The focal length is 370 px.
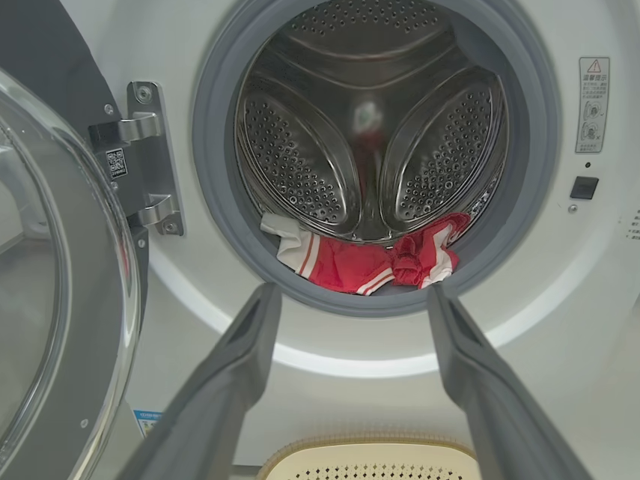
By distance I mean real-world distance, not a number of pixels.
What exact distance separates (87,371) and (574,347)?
0.461m

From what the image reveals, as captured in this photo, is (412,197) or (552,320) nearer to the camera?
(552,320)

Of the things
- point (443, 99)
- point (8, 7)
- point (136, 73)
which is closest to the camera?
point (8, 7)

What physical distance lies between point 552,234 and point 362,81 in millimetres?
412

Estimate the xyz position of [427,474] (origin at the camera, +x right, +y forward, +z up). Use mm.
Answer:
(137, 445, -304)

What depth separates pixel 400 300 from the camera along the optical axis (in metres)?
0.396

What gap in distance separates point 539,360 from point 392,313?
0.183 m

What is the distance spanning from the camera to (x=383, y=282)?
0.415 meters

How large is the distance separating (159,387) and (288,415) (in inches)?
6.30

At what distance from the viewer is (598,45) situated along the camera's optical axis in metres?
0.268

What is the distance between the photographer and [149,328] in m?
0.411

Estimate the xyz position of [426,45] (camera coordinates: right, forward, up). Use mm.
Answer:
(168, 579, 307)

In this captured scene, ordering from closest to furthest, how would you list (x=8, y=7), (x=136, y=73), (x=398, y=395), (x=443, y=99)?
1. (x=8, y=7)
2. (x=136, y=73)
3. (x=398, y=395)
4. (x=443, y=99)

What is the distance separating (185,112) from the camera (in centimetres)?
33.4

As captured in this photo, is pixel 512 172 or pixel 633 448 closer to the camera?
pixel 512 172

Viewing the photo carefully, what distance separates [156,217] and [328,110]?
1.323 ft

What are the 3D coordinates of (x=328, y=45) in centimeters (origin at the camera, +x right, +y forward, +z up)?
(1.6, 60.7, 31.2)

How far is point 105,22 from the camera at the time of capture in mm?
295

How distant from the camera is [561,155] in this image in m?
0.311

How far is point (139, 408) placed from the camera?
48.3 cm

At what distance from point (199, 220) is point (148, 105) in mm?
108

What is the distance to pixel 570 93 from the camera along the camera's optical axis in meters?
0.287

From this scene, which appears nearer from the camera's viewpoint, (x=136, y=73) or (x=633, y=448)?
(x=136, y=73)
